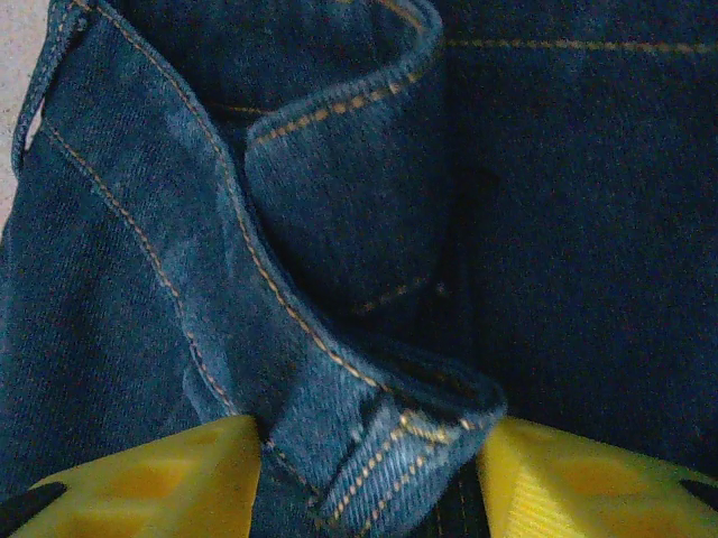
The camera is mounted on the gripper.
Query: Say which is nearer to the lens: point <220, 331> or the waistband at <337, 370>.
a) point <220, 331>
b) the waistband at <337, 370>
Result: b
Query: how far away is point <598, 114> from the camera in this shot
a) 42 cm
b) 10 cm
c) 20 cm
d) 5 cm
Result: b
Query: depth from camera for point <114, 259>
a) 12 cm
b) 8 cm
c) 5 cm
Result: a
